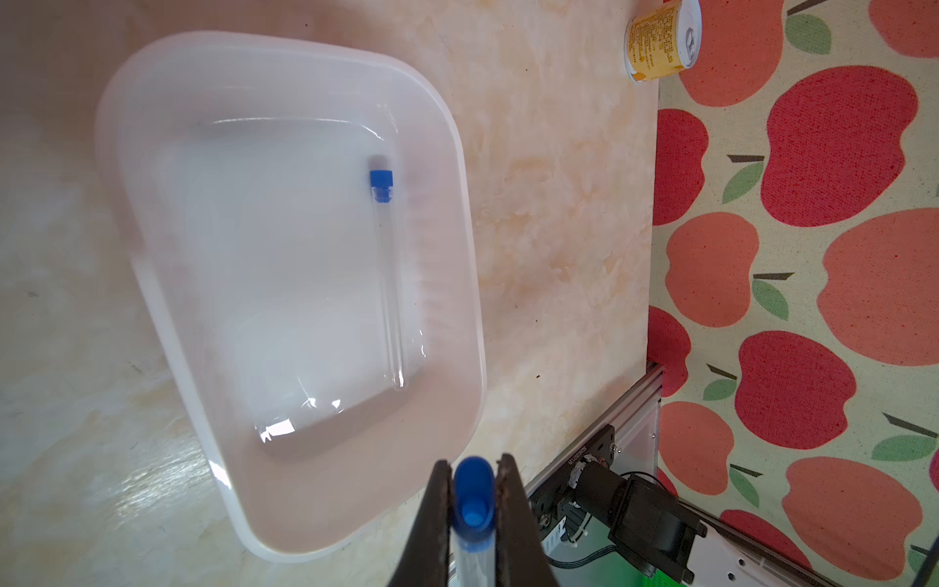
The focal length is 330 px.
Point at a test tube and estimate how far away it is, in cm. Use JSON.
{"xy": [383, 184], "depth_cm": 23.2}
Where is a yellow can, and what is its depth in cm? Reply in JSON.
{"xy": [663, 35], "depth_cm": 39.2}
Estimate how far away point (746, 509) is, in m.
0.612
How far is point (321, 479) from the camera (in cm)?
23.1
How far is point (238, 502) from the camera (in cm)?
15.3
